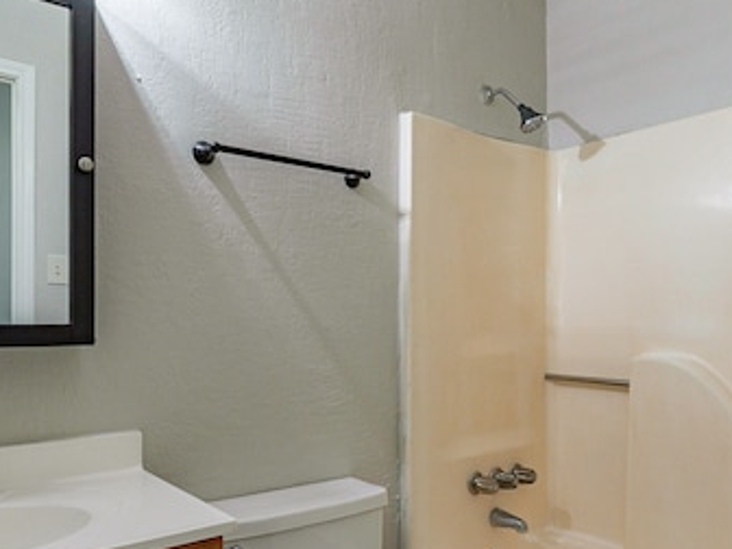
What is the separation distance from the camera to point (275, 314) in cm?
169

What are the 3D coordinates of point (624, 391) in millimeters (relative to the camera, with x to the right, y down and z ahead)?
(857, 392, 2087)

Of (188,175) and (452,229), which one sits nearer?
(188,175)

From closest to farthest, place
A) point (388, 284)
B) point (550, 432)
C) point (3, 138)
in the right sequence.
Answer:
point (3, 138)
point (388, 284)
point (550, 432)

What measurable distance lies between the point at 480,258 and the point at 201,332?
98 cm

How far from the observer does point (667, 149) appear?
2.07 m

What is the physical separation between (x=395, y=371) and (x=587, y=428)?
760mm

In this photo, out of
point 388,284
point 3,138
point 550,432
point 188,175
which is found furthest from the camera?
point 550,432

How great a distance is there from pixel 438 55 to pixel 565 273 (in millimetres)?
859

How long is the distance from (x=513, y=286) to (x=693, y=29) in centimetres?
96

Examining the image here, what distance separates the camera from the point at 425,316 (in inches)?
76.7

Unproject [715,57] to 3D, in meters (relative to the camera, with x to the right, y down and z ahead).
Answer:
(1.06, -0.65, 2.01)

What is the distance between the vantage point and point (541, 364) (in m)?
2.29

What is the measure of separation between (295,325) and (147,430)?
18.3 inches

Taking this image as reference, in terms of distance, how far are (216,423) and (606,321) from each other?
134cm

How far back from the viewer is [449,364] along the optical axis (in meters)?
2.00

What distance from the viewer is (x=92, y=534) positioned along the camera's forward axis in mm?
987

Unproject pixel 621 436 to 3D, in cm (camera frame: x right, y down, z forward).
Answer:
(85, 54, 207)

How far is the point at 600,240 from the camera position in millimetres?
2215

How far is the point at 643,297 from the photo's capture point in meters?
2.07

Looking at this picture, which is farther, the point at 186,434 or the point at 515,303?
the point at 515,303

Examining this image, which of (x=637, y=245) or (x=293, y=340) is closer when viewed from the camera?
(x=293, y=340)

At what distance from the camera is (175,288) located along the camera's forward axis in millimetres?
1528
